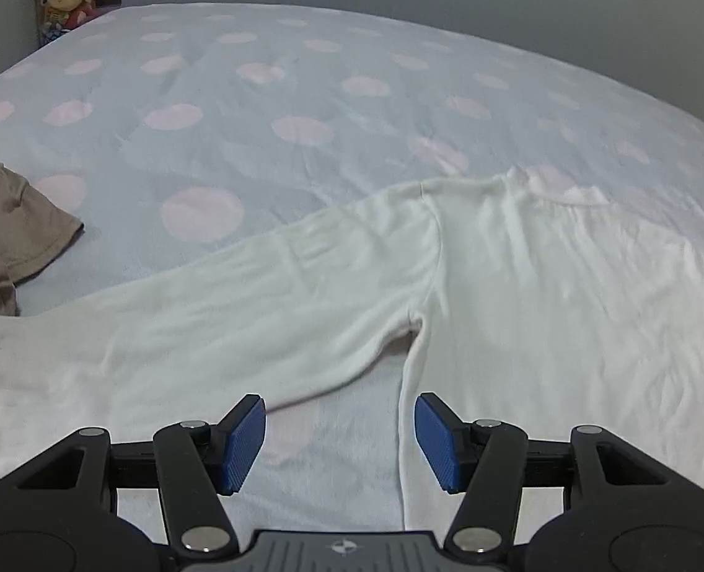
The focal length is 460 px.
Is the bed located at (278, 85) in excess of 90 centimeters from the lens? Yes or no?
No
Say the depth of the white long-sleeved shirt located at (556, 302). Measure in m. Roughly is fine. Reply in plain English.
The depth of the white long-sleeved shirt located at (556, 302) is 0.35 meters.
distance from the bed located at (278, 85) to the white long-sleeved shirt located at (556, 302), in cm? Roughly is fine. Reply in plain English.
distance from the bed located at (278, 85) to the white long-sleeved shirt located at (556, 302) is roughly 44 centimeters
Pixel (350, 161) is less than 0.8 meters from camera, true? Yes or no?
Yes
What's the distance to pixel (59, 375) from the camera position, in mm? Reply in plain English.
Pixel (59, 375) lies at roughly 240 millimeters from the camera.
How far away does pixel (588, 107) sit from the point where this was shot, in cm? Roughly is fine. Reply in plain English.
In camera coordinates, pixel (588, 107) has a depth of 75 centimeters.
